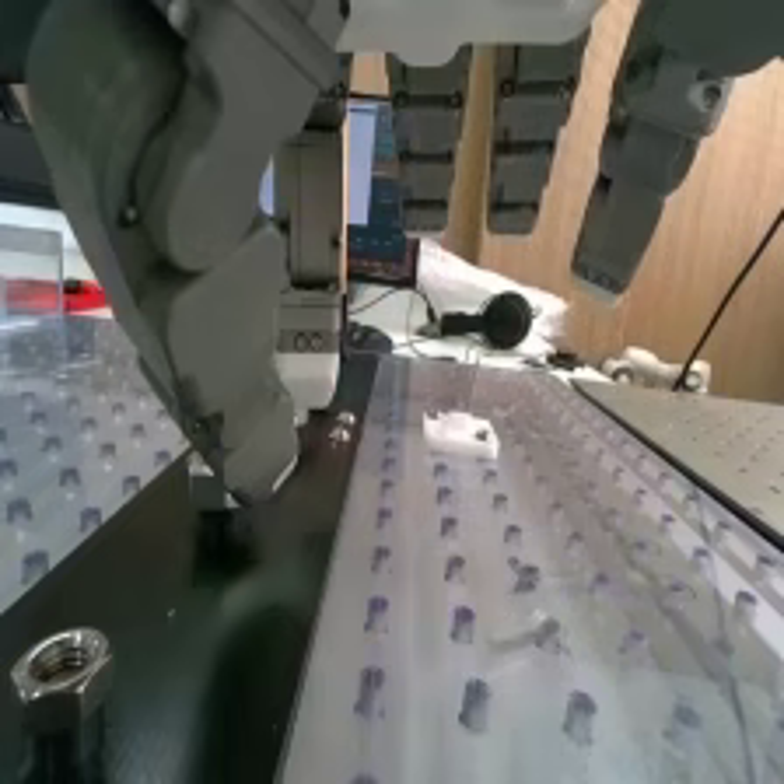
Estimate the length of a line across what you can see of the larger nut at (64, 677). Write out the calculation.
Real size: about 1.3 cm
Edge pixels: (52, 639), (79, 722)
Size in the image = sqrt((79 - 52)^2 + (722 - 639)^2) = 87 px
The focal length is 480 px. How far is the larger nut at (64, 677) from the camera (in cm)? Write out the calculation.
Distance from the camera = focal length * real size / size in the image = 480 * 1.3 / 87 = 7.2 cm
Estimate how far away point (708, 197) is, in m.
2.545
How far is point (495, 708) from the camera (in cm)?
10.6
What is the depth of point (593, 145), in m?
2.394
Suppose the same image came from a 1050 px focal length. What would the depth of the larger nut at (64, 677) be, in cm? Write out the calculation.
Distance from the camera = focal length * real size / size in the image = 1050 * 1.3 / 87 = 15.7 cm
